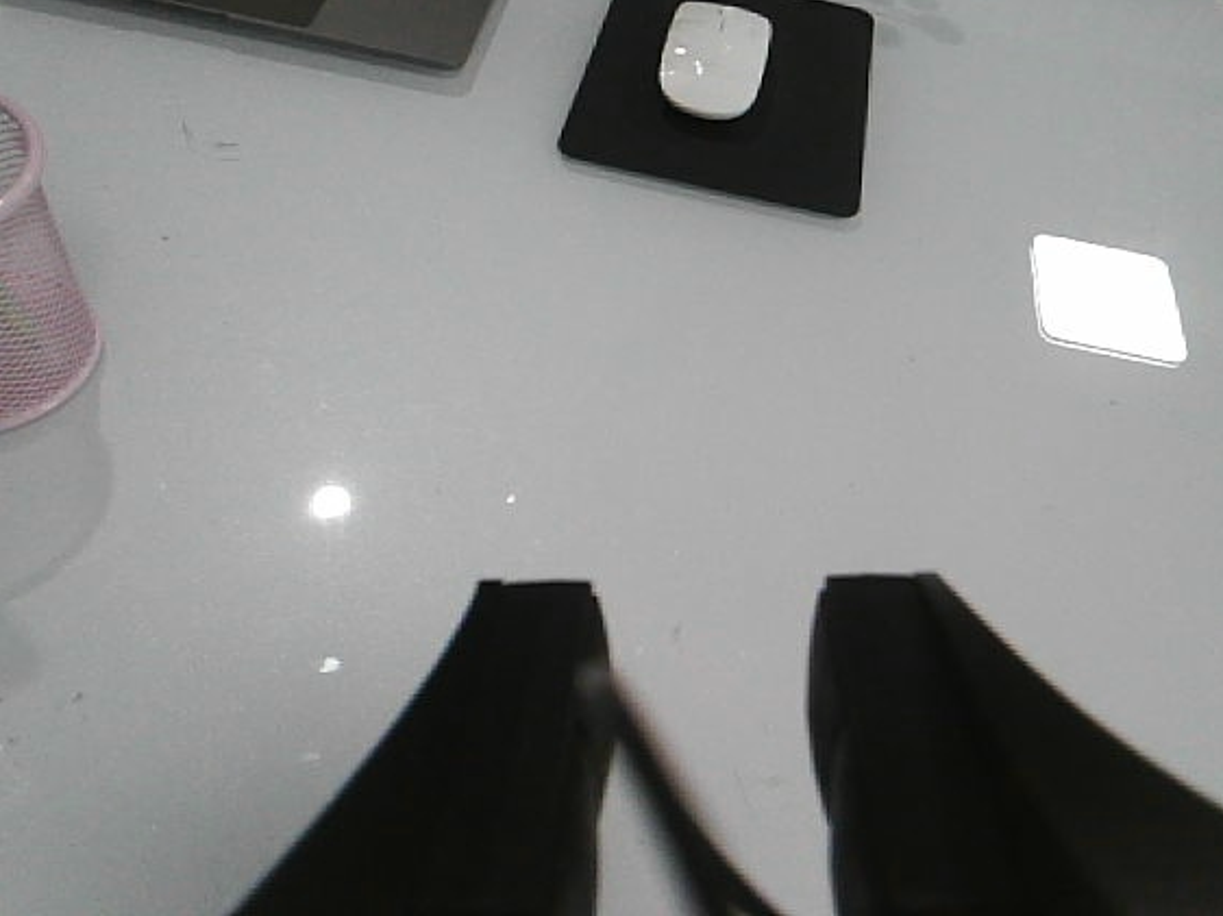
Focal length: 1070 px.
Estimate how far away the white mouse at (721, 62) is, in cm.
61.0
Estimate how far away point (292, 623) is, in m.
0.381
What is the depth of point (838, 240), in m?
0.557
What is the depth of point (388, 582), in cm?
39.6
